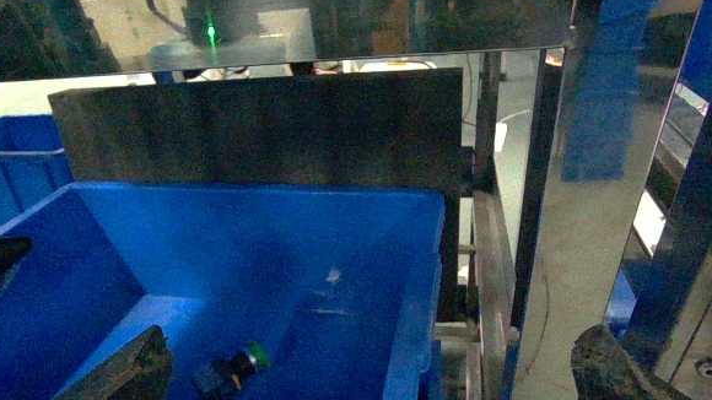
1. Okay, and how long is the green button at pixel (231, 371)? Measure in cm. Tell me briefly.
At its longest, the green button at pixel (231, 371) measures roughly 7.3 cm.
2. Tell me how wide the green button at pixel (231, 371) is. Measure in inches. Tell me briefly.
The span of the green button at pixel (231, 371) from edge to edge is 1.5 in.
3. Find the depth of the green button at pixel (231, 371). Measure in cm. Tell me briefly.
The camera is separated from the green button at pixel (231, 371) by 50.2 cm.
